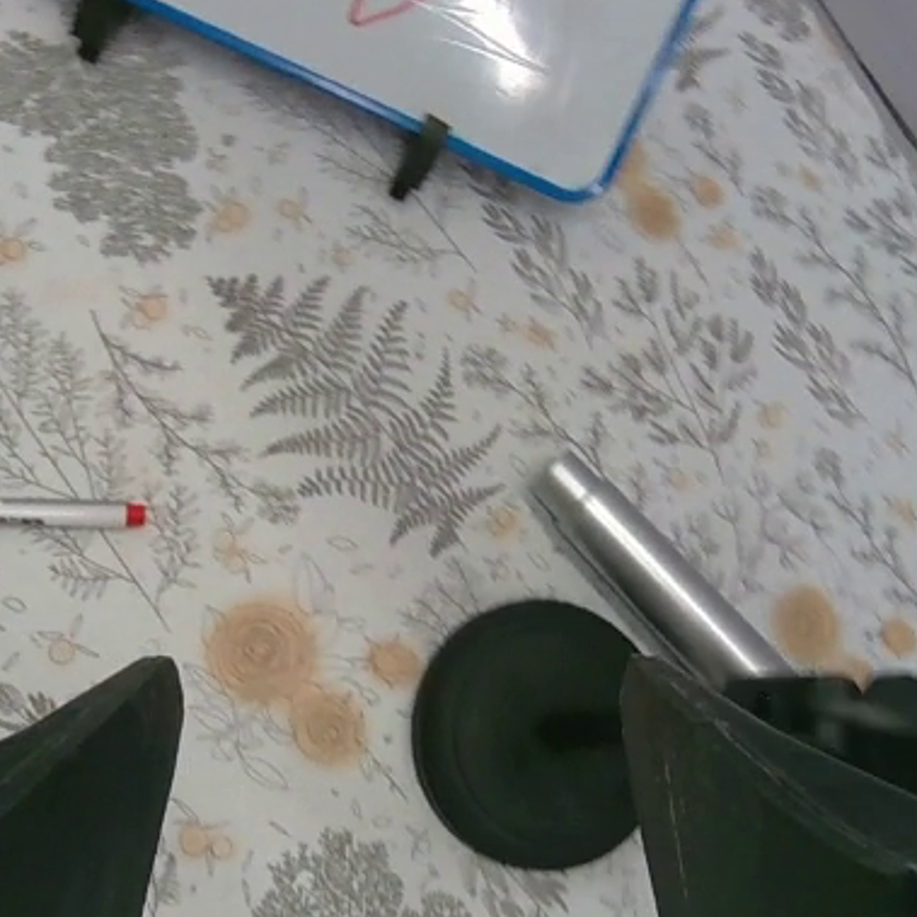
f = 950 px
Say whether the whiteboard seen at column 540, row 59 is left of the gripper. No.
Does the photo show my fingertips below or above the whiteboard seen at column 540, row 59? Below.
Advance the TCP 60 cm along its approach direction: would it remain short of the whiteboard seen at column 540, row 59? No.
